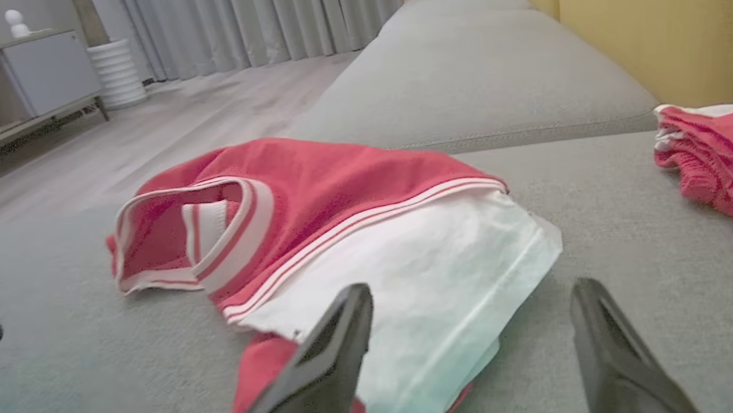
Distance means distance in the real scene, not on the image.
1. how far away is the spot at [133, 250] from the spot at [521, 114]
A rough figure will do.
47 centimeters.
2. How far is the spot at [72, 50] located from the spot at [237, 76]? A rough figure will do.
104 centimeters.
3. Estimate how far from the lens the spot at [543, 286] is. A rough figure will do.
24 centimeters.
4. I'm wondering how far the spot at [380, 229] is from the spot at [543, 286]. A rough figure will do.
9 centimeters.
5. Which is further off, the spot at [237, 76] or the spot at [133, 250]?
The spot at [237, 76].
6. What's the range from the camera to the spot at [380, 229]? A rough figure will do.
24 centimeters.
